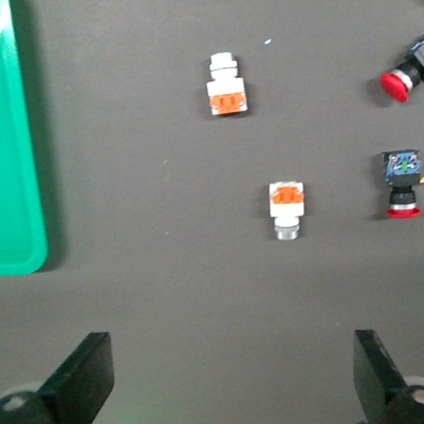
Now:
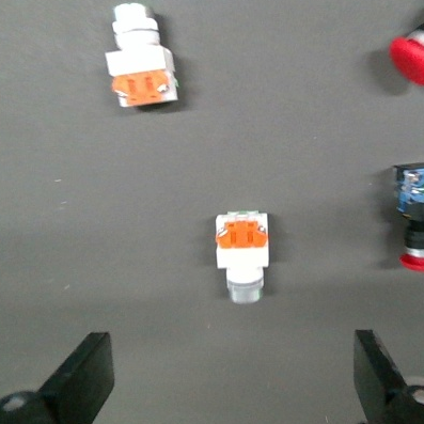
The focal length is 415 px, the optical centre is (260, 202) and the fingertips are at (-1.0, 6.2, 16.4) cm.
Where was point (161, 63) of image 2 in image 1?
[241, 88]
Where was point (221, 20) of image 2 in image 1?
[274, 60]
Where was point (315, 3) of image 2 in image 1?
[333, 50]
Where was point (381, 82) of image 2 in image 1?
[374, 99]
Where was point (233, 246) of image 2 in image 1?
[281, 202]
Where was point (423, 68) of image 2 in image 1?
[400, 92]
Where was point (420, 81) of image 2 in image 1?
[398, 99]
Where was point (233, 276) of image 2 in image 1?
[279, 222]
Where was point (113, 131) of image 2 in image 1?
[204, 130]
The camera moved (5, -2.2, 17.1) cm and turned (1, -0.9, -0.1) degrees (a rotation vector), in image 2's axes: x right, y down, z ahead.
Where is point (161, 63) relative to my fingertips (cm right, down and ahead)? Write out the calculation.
Match in image 1: (241, 88)
Lens distortion: small
Corrected for the turn = (241, 88) rotated by (-1, 0.9, 0.1) degrees = (248, 96)
Disparity in x = 248 - 161 = 87 px
Pixels from centre = 248 - 260 = -12 px
Depth = (focal length * move right - pixels from centre * move ahead) / disparity = (415 * 5 - (-12) * 17.1) / 87 = (2075 - (-205.2)) / 87 = 2280.2 / 87 = 26.2 cm
Right of the camera = (x - centre x) * depth / focal length = (161 - 260) * 26.2 / 415 = -6.3 cm
Down from the camera = (y - centre y) * depth / focal length = (63 - 202) * 26.2 / 415 = -8.8 cm
From the fingertips = (right, down, depth) - fingertips = (-6.3, -8.8, 26.2) - (-1.0, 6.2, 16.4) = (-5.3, -15.0, 9.8) cm
Between the fingers? no
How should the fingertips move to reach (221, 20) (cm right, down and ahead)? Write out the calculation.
Match in image 1: (274, 60)
Lens distortion: small
Corrected for the turn = (274, 60) rotated by (-1, 0.9, 0.1) degrees = (281, 68)
Disparity in x = 281 - 221 = 60 px
Pixels from centre = 281 - 260 = 21 px
Depth = (focal length * move right - pixels from centre * move ahead) / disparity = (415 * 5 - 21 * 17.1) / 60 = (2075 - 359.1) / 60 = 1715.9 / 60 = 28.6 cm
Right of the camera = (x - centre x) * depth / focal length = (221 - 260) * 28.6 / 415 = -2.7 cm
Down from the camera = (y - centre y) * depth / focal length = (20 - 202) * 28.6 / 415 = -12.5 cm
From the fingertips = (right, down, depth) - fingertips = (-2.7, -12.5, 28.6) - (-1.0, 6.2, 16.4) = (-1.7, -18.7, 12.2) cm
Between the fingers? no
